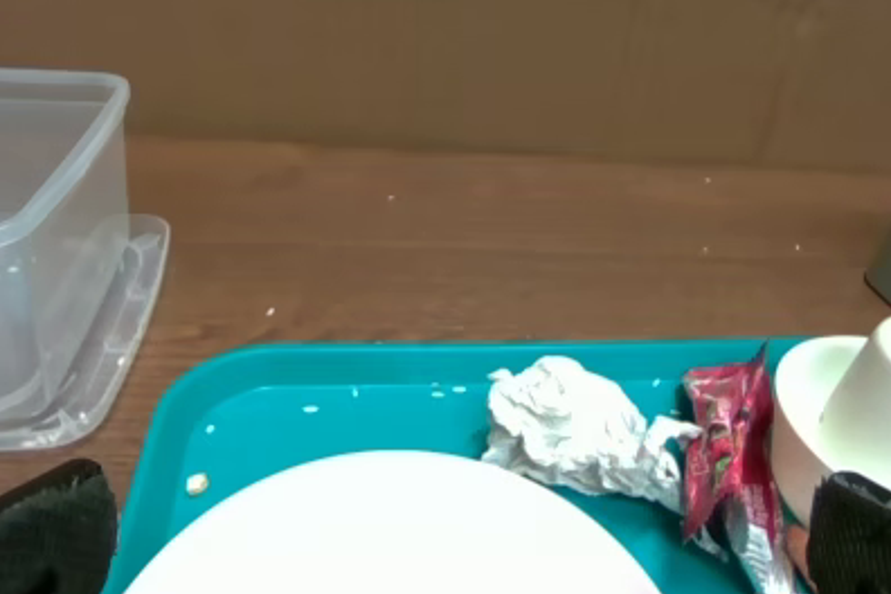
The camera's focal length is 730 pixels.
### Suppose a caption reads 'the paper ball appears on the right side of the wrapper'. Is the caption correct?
no

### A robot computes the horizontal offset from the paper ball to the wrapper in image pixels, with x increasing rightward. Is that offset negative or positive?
positive

